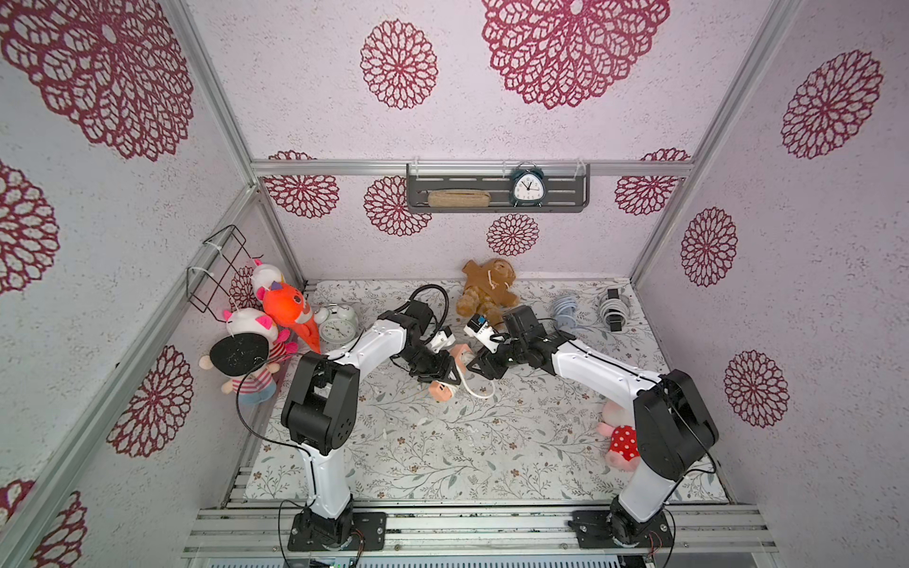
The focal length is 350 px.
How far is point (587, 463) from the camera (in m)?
0.851
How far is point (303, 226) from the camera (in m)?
1.104
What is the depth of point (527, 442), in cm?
88.3
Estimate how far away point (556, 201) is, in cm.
95.4
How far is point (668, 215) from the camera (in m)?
1.054
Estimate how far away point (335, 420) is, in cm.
50.5
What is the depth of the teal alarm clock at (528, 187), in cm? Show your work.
Edge pixels: (508, 187), (547, 187)
Real size ~ 9.9 cm
Size in the image = 547 - 508 = 39 px
Depth = focal length * real size / size in the image = 350 * 9.9 / 39 = 88.8 cm
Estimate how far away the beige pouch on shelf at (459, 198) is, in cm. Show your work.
Edge pixels: (427, 198), (491, 198)
Real size ~ 16.4 cm
Size in the image = 491 - 427 = 64 px
Depth = focal length * real size / size in the image = 350 * 16.4 / 64 = 89.7 cm
